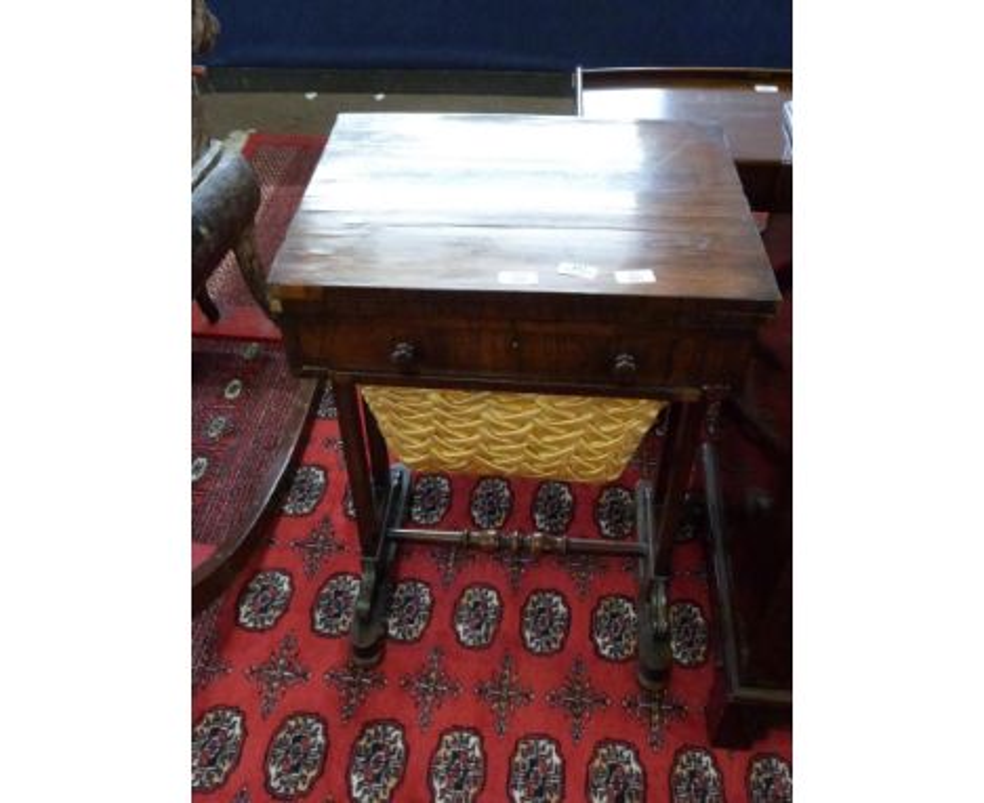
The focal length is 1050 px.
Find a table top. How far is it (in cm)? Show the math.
Position in the image: (526, 211)
Endpoints: (303, 207), (753, 223)
Span in pixels = √((753 − 303)² + (223 − 207)²) = 450 px
Real span ≈ 53.7 cm
Distance from the camera = focal length × real span / span in pixels = 1050 × 53.7 / 450 = 125.3 cm
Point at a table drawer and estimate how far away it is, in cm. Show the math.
Position in the image: (520, 352)
Endpoints: (289, 343), (743, 360)
Span in pixels = √((743 − 289)² + (360 − 343)²) = 454 px
Real span ≈ 52.3 cm
Distance from the camera = focal length × real span / span in pixels = 1050 × 52.3 / 454 = 121.0 cm
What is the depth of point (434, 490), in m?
1.84
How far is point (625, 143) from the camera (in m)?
1.37
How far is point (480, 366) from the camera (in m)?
1.23
